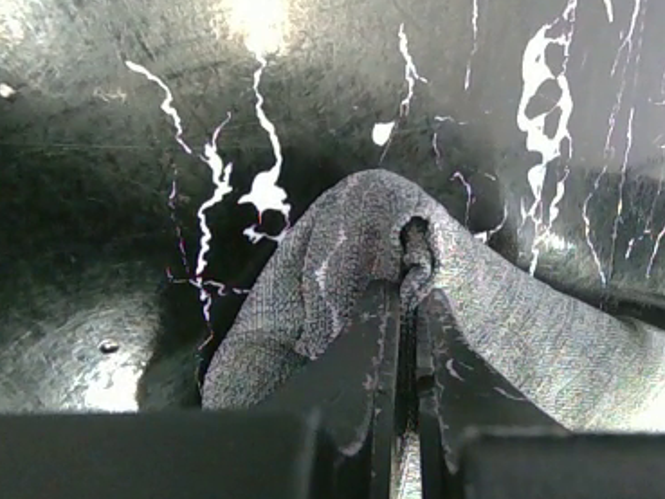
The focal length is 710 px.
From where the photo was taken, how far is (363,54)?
0.462 feet

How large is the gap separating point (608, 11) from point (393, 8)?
0.286 ft

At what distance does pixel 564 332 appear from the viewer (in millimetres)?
194

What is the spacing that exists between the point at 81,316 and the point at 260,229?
0.036m

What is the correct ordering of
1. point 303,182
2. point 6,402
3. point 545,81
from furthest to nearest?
point 545,81 → point 303,182 → point 6,402

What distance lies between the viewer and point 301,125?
0.454 ft

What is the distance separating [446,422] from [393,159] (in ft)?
0.304

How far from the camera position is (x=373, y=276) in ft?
0.484

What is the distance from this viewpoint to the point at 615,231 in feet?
0.845

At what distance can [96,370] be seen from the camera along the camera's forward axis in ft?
0.433

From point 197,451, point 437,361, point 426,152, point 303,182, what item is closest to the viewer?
point 197,451

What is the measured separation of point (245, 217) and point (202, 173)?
14mm

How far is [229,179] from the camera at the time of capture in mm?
133

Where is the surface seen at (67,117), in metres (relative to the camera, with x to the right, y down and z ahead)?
(-0.039, -0.020, 0.109)

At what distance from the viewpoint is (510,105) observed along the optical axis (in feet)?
0.592

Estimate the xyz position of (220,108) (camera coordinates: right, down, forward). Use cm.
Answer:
(-1.9, -2.5, 12.5)

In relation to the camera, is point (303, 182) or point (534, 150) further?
point (534, 150)

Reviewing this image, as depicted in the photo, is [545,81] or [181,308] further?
[545,81]

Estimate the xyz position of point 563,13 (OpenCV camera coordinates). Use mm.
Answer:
(62, -63, 179)

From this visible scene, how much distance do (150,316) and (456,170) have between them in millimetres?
84

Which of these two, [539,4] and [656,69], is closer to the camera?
[539,4]

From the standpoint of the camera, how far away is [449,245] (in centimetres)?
15.6

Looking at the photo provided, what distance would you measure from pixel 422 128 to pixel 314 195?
0.107ft
